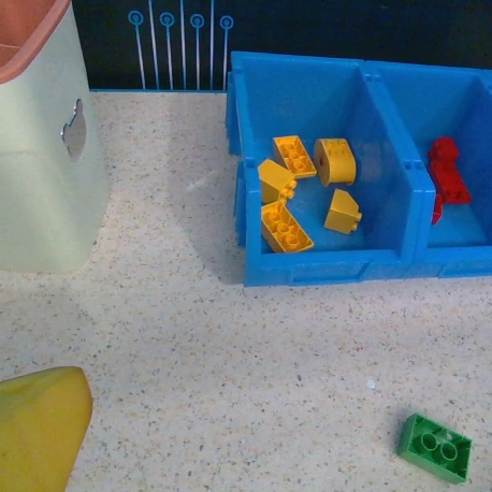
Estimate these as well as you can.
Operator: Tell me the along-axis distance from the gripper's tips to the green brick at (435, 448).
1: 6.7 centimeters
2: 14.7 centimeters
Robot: 2: 14.7 centimeters
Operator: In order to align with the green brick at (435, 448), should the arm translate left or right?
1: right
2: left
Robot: 1: right
